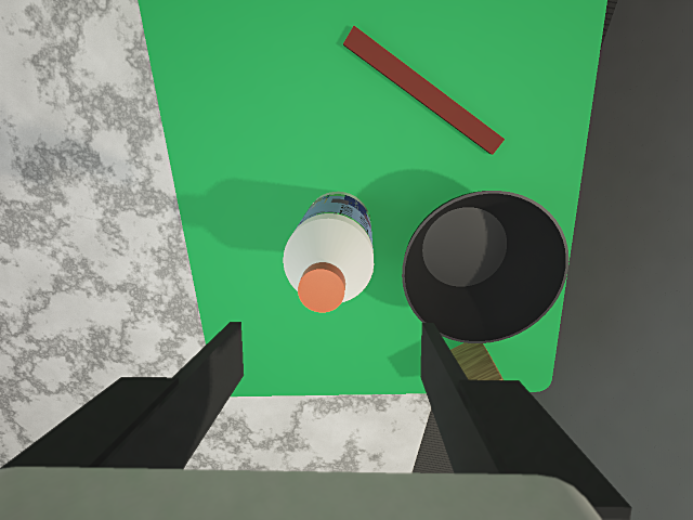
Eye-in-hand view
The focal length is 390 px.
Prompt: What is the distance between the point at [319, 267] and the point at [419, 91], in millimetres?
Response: 212

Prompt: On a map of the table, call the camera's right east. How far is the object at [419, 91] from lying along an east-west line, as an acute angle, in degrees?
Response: 34

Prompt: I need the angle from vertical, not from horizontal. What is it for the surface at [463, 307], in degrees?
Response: 23

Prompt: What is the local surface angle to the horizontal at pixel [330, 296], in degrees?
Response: 0

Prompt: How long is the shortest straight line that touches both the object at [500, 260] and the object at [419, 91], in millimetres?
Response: 44

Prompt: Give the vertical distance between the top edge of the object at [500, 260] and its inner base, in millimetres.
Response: 70

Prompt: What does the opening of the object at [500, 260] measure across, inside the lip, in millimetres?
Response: 139

